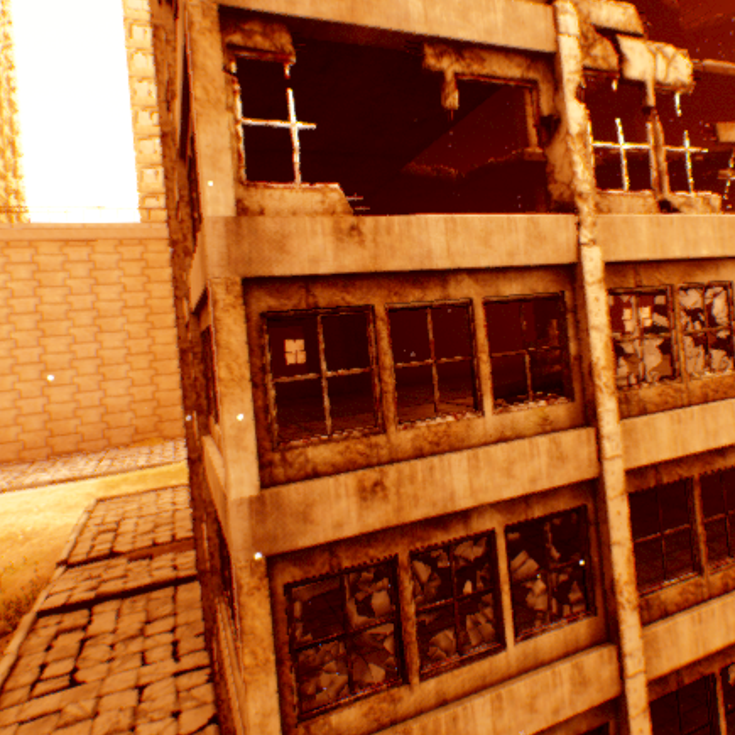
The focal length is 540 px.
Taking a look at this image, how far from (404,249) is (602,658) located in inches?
244

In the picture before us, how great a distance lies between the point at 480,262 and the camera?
686cm

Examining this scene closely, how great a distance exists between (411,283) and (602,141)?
60.7 feet

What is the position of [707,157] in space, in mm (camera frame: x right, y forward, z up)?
(8330, 12397, 5150)

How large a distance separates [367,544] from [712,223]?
7283 millimetres

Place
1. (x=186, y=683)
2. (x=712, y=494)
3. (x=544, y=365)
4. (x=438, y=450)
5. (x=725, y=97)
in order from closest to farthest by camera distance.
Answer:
(x=438, y=450)
(x=544, y=365)
(x=712, y=494)
(x=186, y=683)
(x=725, y=97)

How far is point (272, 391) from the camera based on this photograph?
6227 millimetres

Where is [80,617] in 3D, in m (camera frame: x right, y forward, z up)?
(-8.98, 18.33, -7.76)

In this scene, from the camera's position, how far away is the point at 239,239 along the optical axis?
585cm

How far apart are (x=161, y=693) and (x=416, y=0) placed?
15408mm

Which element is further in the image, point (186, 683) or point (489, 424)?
point (186, 683)

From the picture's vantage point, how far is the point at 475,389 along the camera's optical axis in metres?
7.09

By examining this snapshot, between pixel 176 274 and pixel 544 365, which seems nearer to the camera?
pixel 544 365

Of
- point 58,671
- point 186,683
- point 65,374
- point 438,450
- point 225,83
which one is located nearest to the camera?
point 225,83

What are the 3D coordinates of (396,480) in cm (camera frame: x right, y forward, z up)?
(36, 653, -131)

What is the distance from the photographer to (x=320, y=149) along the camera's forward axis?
11.1 meters

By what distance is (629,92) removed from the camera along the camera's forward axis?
1626 centimetres

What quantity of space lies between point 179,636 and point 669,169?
1960cm

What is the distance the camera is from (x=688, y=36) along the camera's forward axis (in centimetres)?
1852

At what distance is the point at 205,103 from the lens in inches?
224

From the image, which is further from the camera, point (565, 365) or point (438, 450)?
point (565, 365)

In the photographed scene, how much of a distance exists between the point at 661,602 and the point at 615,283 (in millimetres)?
4797

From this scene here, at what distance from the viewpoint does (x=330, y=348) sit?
21673 millimetres
